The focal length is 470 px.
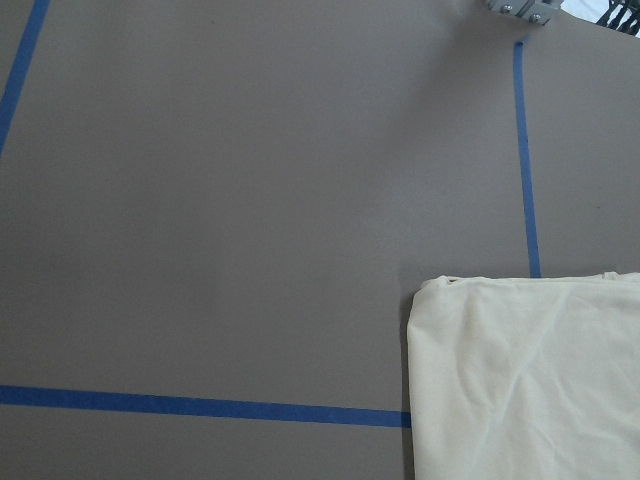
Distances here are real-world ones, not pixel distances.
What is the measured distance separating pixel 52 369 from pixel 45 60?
0.209 metres

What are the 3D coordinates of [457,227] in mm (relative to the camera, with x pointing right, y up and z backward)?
(108, 12, -365)

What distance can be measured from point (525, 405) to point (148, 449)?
0.255m

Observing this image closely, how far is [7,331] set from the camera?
267 mm

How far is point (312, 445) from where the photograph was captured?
0.955ft

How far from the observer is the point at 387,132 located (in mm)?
375

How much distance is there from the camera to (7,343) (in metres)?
0.265

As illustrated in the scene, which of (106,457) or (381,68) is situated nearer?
(106,457)

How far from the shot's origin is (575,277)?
379 millimetres

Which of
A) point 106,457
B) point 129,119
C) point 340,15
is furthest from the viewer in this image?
point 340,15

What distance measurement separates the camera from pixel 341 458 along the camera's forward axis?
0.961 feet

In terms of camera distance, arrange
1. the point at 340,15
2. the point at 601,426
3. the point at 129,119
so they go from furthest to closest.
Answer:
the point at 340,15 > the point at 601,426 > the point at 129,119

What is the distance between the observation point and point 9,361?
262 millimetres

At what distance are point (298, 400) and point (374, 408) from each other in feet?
0.169

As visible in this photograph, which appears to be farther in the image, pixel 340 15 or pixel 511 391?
pixel 340 15

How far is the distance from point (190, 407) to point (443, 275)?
0.199 metres

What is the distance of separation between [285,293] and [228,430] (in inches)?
3.61

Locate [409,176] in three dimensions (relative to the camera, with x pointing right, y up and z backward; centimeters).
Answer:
(7.0, 5.2, -36.7)

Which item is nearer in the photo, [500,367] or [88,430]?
[88,430]

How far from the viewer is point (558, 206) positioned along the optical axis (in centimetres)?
39.8

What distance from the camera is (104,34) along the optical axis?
1.105 feet

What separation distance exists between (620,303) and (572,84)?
21.2cm

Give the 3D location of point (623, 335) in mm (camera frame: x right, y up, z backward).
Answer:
(244, -75, -374)
